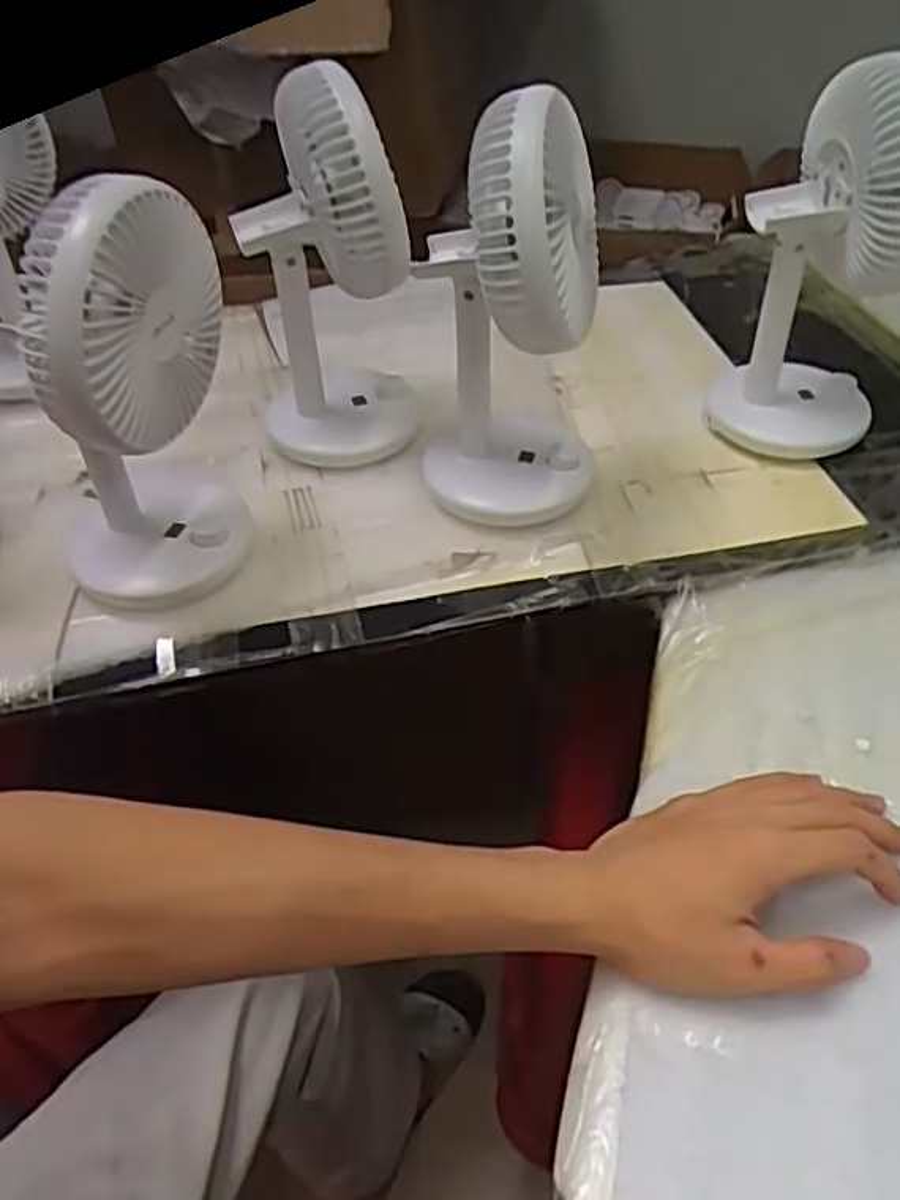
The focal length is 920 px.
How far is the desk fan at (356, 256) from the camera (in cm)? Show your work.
Opposite edges: (293, 70), (364, 466)
Actual size ≈ 25.9 cm
Size in pixels = √((364 − 293)² + (466 − 70)²) = 402 px
Depth = focal length × actual size ÷ size in pixels = 920 × 25.9 ÷ 402 = 59.3 cm
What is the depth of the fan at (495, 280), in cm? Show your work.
Opposite edges: (503, 92), (503, 528)
Actual size ≈ 26.1 cm
Size in pixels = 528 − 92 = 436 px
Depth = focal length × actual size ÷ size in pixels = 920 × 26.1 ÷ 436 = 55.1 cm
